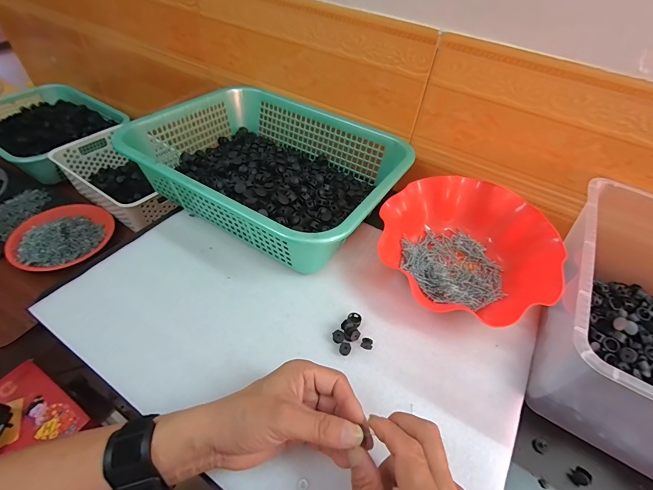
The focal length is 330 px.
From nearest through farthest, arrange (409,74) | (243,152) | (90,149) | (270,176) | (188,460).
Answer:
(188,460), (409,74), (270,176), (243,152), (90,149)

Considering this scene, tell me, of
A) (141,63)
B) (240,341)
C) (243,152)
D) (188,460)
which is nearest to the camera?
(188,460)

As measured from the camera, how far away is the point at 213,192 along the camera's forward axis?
1.333ft

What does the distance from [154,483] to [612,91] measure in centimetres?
59.9

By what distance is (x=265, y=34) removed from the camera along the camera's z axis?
1.901 feet

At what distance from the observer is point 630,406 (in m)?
0.27

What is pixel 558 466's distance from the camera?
32.8 cm

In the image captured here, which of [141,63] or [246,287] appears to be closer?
[246,287]

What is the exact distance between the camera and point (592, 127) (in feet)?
1.34

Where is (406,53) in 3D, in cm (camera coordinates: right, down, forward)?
(11.4, -27.1, 46.5)

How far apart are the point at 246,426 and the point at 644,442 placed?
1.150ft

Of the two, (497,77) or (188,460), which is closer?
(188,460)

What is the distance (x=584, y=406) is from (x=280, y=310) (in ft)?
1.05

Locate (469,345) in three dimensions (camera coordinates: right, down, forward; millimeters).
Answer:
(172, 121, 394)

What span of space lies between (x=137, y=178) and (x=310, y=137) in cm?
48.2

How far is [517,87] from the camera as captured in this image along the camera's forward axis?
425mm

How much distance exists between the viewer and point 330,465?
11.72 inches

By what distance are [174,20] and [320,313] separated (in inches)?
25.93

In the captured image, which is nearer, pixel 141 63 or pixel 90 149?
pixel 90 149

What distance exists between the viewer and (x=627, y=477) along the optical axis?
0.33m

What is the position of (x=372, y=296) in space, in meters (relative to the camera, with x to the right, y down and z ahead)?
(0.062, 0.069, 0.440)

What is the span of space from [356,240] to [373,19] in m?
0.31

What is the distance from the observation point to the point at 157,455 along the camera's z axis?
25.8 centimetres
